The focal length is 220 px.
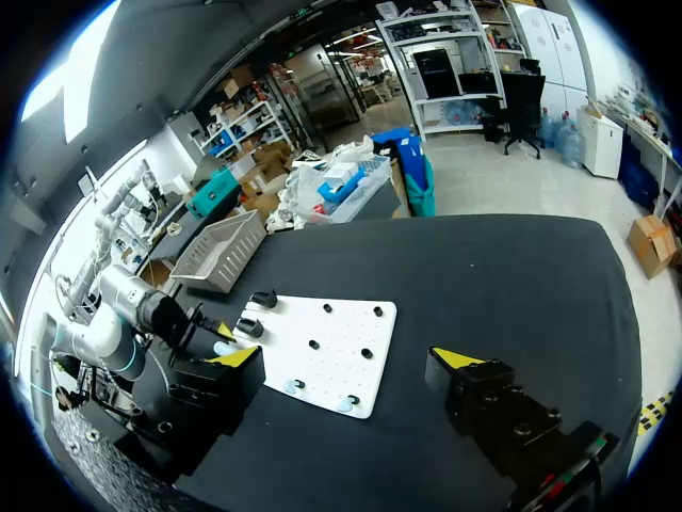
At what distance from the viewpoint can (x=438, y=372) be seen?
8.9 cm

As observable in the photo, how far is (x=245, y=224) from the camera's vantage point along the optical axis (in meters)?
0.54

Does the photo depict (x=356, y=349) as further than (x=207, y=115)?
No

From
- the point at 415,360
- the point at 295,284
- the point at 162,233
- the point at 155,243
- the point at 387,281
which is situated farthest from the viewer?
the point at 162,233

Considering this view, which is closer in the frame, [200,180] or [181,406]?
[181,406]

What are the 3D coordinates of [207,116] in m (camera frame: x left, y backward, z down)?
(3.043, -3.407, -3.322)

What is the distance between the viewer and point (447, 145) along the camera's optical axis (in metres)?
2.21

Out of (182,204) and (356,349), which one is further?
(182,204)

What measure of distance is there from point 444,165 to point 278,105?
2.57 m

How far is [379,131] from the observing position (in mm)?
3229

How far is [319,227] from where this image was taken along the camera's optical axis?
522mm

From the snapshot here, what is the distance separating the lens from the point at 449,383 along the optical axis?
0.256 ft

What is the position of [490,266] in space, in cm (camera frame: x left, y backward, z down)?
(-21.0, -27.8, -0.2)

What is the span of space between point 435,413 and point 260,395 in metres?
0.25

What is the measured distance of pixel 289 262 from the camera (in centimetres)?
47.7

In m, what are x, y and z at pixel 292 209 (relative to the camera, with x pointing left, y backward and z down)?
(0.245, -0.994, -0.269)

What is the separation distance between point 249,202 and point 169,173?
10.355 ft

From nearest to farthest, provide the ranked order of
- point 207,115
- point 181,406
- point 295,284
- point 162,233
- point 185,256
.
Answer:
1. point 181,406
2. point 295,284
3. point 185,256
4. point 162,233
5. point 207,115

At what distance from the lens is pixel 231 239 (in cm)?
50.2

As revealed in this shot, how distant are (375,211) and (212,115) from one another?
4932 mm

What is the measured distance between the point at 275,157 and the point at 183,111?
333.0 cm

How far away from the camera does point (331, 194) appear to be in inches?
30.55

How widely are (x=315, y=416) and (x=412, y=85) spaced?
3.19 meters
